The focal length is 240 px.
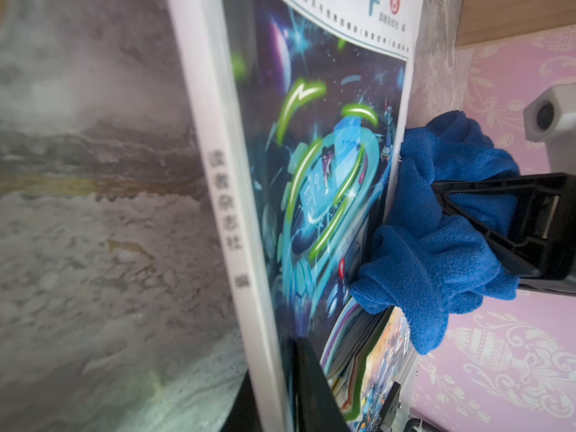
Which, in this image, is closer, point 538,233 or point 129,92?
point 129,92

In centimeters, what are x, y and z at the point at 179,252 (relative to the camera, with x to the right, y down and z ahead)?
(-3.6, 1.2, 8.1)

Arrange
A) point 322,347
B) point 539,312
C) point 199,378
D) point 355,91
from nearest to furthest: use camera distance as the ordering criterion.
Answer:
point 199,378, point 355,91, point 322,347, point 539,312

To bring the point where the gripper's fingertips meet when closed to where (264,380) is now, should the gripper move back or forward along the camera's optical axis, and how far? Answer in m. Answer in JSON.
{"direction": "back", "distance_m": 0.030}

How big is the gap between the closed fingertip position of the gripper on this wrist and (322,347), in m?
0.06

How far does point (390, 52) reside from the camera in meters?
0.14

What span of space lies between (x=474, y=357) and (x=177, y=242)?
0.69m

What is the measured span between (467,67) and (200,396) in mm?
510

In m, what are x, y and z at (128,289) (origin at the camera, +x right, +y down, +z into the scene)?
(-0.047, 0.020, 0.072)

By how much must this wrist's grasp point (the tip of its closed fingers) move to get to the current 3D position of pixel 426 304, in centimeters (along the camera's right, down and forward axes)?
(7.6, -0.5, 3.6)

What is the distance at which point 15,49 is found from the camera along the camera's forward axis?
47 mm

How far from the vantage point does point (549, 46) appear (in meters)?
0.38

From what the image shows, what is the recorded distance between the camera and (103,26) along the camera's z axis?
0.06 metres

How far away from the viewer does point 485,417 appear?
542 mm

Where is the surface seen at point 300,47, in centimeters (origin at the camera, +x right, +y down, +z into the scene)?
(0.4, -5.3, 8.0)

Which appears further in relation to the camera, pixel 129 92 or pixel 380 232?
pixel 380 232

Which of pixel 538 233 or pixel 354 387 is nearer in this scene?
pixel 538 233

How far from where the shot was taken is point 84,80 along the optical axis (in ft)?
0.18

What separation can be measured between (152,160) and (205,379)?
0.08m

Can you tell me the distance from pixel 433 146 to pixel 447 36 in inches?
6.59

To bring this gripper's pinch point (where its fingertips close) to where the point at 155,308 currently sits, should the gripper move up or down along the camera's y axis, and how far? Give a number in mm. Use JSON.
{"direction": "up", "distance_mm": 21}

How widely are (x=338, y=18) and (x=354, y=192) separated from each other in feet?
0.26

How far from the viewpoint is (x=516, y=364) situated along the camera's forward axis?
489 millimetres

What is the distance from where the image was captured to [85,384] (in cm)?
6.8

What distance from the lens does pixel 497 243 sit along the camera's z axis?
0.17 m

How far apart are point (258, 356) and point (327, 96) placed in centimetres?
9.2

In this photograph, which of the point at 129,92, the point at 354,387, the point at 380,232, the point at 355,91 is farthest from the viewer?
the point at 354,387
